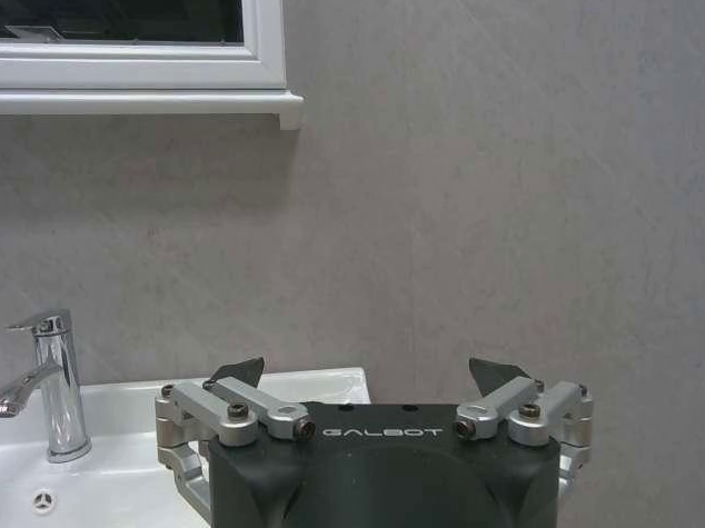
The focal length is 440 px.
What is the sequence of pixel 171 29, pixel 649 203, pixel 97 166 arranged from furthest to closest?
pixel 649 203, pixel 97 166, pixel 171 29

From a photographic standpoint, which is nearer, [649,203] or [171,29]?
[171,29]

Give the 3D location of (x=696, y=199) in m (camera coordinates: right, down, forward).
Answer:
(0.539, -0.101, 0.683)

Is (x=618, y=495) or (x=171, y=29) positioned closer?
(x=171, y=29)

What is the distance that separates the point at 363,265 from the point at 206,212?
0.783ft

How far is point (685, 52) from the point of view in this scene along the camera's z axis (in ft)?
2.17

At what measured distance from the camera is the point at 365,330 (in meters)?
0.67

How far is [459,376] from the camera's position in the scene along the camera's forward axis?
2.298 ft

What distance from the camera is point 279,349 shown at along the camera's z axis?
65.5 cm

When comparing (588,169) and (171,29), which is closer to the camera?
(171,29)

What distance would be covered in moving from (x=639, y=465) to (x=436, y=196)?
22.43 inches

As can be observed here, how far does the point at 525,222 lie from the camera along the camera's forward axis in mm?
658

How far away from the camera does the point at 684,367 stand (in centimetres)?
70.6

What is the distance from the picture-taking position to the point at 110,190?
1.975 ft

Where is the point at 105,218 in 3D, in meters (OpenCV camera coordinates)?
(-0.349, -0.064, 0.604)

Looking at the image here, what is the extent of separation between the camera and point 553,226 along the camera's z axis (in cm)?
66.3

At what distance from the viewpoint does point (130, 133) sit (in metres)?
0.60

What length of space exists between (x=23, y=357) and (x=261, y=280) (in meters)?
0.35

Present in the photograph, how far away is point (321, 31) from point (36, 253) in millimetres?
504

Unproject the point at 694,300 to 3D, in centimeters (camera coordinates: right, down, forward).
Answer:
(54.7, 5.9, 69.7)

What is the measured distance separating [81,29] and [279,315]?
0.45 meters

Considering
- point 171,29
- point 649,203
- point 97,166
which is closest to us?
point 171,29

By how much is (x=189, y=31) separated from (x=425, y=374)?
23.04 inches
